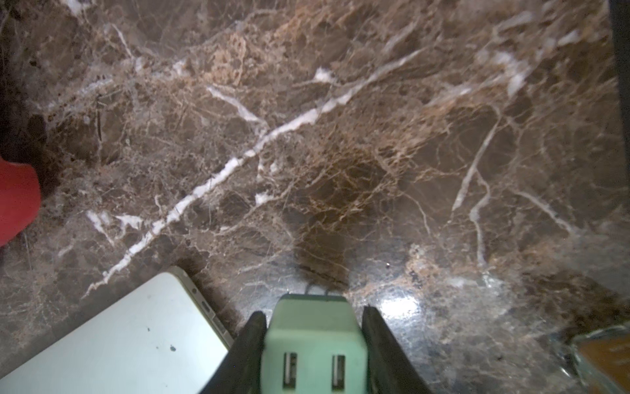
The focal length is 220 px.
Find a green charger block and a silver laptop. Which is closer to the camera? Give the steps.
Green charger block: at (313, 359), depth ≈ 8.1 cm
Silver laptop: at (154, 345), depth ≈ 15.2 cm
Comparison: 8.1 < 15.2
Answer: green charger block
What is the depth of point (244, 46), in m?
0.12
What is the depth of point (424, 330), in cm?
13.4
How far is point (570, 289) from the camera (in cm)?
11.7
